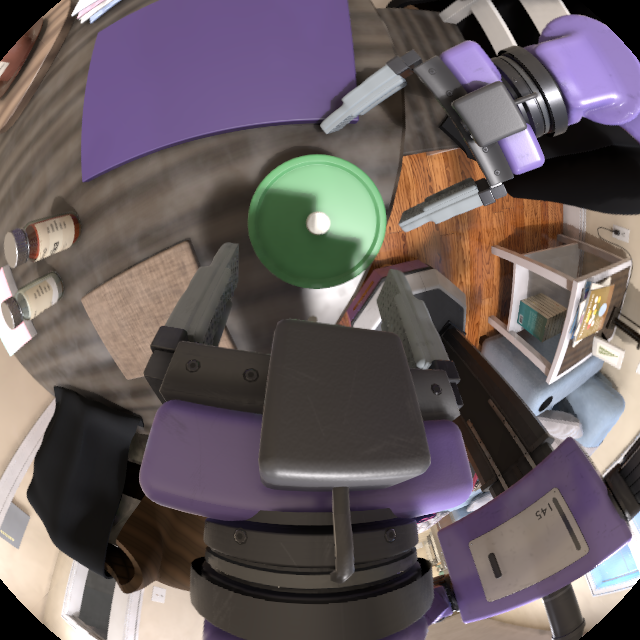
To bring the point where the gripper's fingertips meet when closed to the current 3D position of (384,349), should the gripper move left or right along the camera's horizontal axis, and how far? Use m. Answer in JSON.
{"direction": "right", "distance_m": 0.019}

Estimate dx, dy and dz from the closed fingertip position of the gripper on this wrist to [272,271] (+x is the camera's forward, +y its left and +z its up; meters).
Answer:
(0.013, 0.028, 0.004)

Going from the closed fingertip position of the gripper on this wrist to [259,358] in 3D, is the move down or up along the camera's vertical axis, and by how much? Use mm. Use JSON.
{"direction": "down", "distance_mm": 41}

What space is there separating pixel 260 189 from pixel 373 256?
0.294ft

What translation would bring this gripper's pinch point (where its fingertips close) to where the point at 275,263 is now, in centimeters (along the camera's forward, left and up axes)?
(1.2, 2.6, 0.9)

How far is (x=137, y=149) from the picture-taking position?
0.16 meters

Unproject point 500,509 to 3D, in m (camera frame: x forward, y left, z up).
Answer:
(0.267, -0.325, -0.341)

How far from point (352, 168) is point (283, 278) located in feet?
0.29

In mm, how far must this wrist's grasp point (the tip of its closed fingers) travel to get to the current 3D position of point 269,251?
35

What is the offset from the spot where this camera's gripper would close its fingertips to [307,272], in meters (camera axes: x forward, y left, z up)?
(0.017, 0.004, 0.004)

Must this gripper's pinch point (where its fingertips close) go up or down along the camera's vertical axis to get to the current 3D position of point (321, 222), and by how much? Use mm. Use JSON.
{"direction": "up", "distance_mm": 34}

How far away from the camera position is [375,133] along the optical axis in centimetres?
18.6

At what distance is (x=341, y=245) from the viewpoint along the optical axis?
0.17 metres

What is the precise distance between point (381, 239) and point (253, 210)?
8.9 cm

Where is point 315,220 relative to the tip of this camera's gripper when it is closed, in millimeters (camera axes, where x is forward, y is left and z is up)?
(-2, -2, 35)

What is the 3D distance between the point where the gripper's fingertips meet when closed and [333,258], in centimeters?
2.3

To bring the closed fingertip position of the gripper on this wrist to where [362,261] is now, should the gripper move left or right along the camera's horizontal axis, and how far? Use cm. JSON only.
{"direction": "right", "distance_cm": 3.5}

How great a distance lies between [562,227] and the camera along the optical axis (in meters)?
0.94

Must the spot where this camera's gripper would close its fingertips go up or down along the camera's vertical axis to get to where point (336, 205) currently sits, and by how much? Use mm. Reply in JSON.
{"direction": "up", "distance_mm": 46}

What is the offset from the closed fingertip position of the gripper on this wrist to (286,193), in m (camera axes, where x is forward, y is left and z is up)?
(-0.009, 0.017, 0.052)
